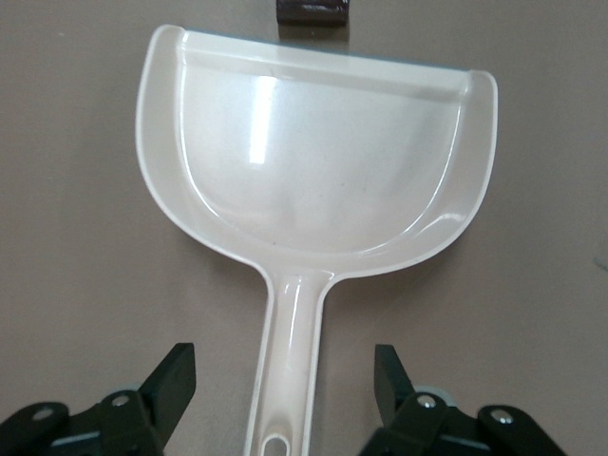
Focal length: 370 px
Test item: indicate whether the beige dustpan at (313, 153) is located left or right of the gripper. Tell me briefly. It's right for the beige dustpan at (313, 153).
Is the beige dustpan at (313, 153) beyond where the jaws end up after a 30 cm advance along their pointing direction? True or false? False.
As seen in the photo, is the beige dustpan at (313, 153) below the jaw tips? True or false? False.
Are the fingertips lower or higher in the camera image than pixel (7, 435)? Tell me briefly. The fingertips are higher in the camera image.
